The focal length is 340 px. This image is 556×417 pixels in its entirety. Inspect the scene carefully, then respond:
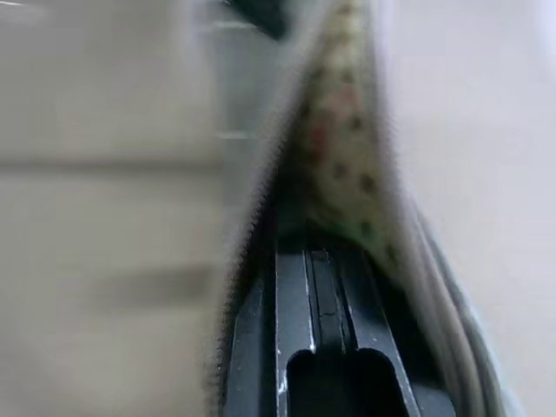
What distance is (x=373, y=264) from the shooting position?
0.221 ft

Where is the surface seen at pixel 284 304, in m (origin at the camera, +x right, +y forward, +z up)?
(0.002, 0.062, -0.017)

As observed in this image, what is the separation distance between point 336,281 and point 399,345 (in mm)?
15

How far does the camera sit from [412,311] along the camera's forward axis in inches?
2.42

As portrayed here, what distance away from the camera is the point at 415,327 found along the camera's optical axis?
0.195ft

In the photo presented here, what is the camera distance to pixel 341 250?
7.0cm

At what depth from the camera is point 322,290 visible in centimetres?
6.4

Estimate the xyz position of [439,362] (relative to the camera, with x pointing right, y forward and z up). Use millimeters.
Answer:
(27, 56, -25)

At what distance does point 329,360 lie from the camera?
0.06m

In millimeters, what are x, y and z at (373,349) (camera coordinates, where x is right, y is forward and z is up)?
(16, 56, -23)

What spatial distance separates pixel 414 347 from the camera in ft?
0.19

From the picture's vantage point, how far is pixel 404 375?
0.05 metres

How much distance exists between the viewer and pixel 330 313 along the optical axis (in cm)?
6.2

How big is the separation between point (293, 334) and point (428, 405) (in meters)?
0.02

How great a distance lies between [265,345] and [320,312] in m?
0.01
